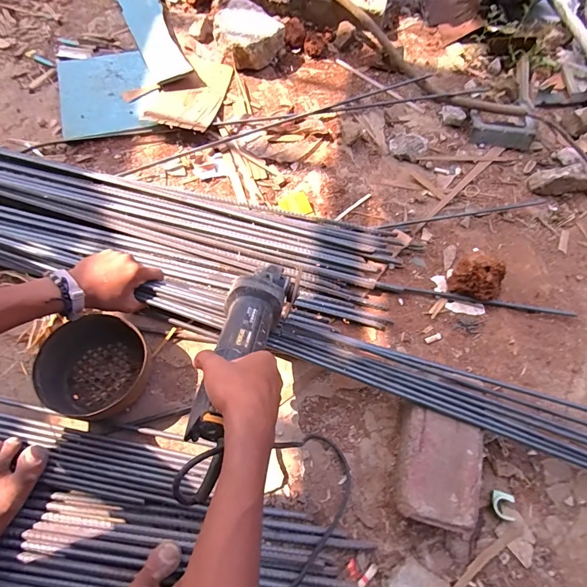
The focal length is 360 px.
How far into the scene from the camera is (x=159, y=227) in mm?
624

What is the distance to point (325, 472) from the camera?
51.4 cm

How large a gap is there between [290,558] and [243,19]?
993 millimetres

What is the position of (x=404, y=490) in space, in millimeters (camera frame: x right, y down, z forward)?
(143, 252, 462)

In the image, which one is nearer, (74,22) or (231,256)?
(231,256)

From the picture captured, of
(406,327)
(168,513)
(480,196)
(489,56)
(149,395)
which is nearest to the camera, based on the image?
(168,513)

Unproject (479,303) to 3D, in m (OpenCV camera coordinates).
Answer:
(0.317, 0.017, 0.616)

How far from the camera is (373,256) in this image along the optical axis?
62.9cm

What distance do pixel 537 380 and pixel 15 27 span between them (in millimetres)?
1289

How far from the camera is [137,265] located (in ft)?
1.673

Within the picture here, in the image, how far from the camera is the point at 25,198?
2.036ft

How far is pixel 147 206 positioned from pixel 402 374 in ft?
1.673

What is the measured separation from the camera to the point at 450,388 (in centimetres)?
50.4

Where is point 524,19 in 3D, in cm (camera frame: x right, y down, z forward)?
(50.7, -60.2, 79.2)

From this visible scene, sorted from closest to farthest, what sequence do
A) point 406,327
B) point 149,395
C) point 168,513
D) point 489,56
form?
point 168,513, point 149,395, point 406,327, point 489,56

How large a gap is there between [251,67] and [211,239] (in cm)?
45.4

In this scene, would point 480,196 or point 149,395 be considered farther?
point 480,196

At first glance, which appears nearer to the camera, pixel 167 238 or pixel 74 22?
pixel 167 238

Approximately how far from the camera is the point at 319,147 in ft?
2.404

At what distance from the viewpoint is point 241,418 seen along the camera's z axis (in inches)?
11.82

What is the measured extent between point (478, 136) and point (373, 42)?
0.346 m

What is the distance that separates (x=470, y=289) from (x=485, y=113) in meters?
0.426

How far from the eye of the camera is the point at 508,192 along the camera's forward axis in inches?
27.86
